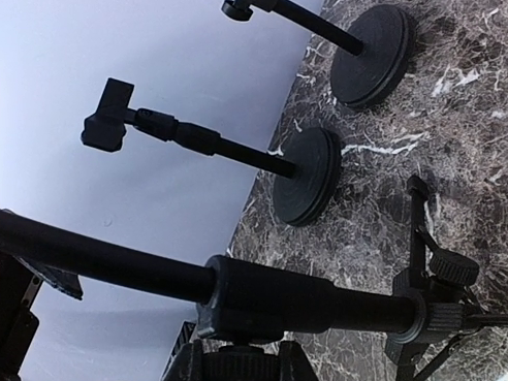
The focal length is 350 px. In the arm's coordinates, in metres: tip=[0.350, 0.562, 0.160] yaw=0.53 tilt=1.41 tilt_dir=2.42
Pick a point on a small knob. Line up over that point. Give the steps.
Small knob: pixel (241, 364)
Spot straight below the gripper: (481, 362)
Error right in the image ≈ 0.012 m (measured in the arm's xy plane; from this camera angle, the point appears left of the landing spot)
Error up in the image ≈ -0.006 m
Image right, in the arm's axes = (cos(yaw), sin(yaw)) = (cos(0.53), sin(0.53)) = (0.863, 0.506)
Image up, in the arm's axes = (-sin(yaw), cos(yaw)) = (-0.506, 0.863)
Move = error right * image right + error up * image up = 0.012 * (0.863, 0.506) + (-0.006) * (-0.506, 0.863) = (0.013, 0.001) m
New position = tip + move = (0.350, 0.562) + (0.013, 0.001) = (0.363, 0.563) m
Distance to move = sqrt(0.013^2 + 0.001^2) = 0.013 m
Already lined up (within 0.02 m)? 0.013 < 0.02, so yes
